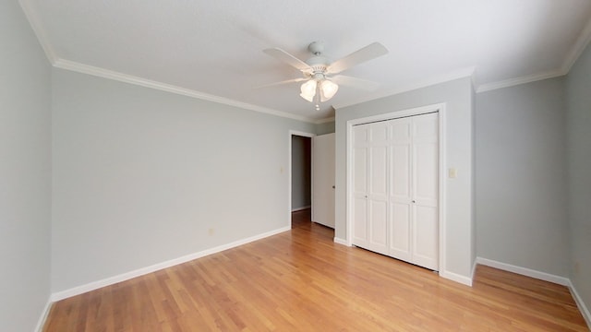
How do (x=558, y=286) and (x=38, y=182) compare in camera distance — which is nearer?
(x=38, y=182)

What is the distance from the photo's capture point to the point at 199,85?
280 centimetres

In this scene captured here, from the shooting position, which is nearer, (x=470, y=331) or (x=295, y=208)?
(x=470, y=331)

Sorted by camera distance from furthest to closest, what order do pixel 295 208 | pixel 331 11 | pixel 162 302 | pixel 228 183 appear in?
pixel 295 208 > pixel 228 183 > pixel 162 302 > pixel 331 11

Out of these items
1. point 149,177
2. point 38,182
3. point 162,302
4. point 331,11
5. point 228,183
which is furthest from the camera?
point 228,183

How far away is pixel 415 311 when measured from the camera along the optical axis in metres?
1.95

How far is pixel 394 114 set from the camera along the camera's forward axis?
9.68 feet

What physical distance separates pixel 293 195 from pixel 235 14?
5.15 meters

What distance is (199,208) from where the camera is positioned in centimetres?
312

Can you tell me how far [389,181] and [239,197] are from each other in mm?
2402

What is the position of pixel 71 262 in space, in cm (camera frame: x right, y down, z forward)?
(-233, 101, 218)

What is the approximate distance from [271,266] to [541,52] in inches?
146

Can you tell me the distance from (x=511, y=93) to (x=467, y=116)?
94cm

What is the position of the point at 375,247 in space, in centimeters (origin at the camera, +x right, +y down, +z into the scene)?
(123, 125, 322)

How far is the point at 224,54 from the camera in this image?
2.04 meters

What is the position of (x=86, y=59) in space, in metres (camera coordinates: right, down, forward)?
(-2.12, -1.08, 2.12)

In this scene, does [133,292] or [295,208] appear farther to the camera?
[295,208]

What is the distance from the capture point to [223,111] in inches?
133

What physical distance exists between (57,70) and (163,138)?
3.68ft

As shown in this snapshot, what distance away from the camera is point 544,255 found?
251 cm

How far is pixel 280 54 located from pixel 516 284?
3547 millimetres

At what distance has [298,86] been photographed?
2.82 m

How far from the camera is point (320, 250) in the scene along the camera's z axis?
3334 millimetres
